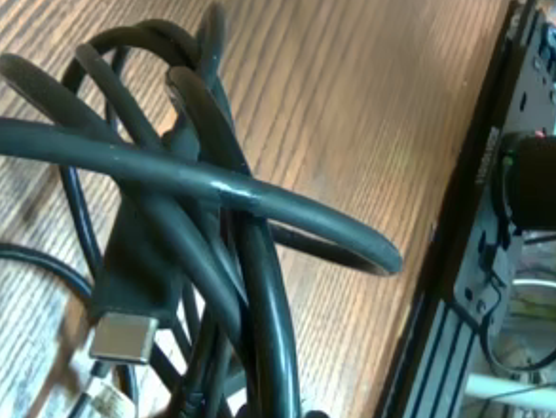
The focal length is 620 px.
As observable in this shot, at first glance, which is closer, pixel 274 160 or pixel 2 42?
pixel 2 42

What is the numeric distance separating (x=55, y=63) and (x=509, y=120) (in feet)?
0.986

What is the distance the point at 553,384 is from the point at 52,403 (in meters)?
1.477

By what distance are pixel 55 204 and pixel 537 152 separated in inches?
11.18

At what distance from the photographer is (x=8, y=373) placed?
0.209 m

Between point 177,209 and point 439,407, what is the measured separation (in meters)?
0.325

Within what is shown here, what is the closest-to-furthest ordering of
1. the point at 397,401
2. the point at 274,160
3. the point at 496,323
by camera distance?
the point at 274,160 → the point at 397,401 → the point at 496,323

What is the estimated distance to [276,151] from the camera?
0.296 meters

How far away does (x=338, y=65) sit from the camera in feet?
1.078

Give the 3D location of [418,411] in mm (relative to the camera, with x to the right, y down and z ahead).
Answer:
(82, 118, 356)

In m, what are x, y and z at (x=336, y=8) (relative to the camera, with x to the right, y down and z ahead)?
(0.031, -0.106, 0.327)

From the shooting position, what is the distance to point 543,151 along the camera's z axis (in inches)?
14.64

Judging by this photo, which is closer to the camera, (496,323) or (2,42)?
(2,42)

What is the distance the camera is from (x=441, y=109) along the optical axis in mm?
401

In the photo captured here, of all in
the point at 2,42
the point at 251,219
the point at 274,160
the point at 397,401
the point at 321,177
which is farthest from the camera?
the point at 397,401

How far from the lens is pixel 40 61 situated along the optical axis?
0.216 m

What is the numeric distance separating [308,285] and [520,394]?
55.54 inches

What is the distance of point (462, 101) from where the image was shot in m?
0.421

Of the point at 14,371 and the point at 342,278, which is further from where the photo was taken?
the point at 342,278

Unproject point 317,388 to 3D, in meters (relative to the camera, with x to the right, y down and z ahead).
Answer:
(0.021, 0.093, 0.319)

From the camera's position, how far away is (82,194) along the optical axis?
0.730 feet

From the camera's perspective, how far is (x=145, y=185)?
8.6 cm

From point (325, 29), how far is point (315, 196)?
0.285ft
